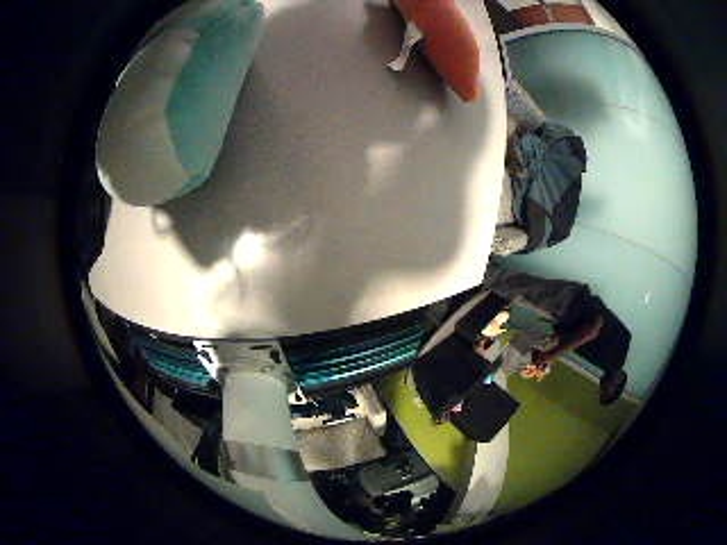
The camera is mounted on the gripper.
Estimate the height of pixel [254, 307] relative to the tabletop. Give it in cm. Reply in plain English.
Measured up from the tabletop, pixel [254, 307] is at 0.0cm.
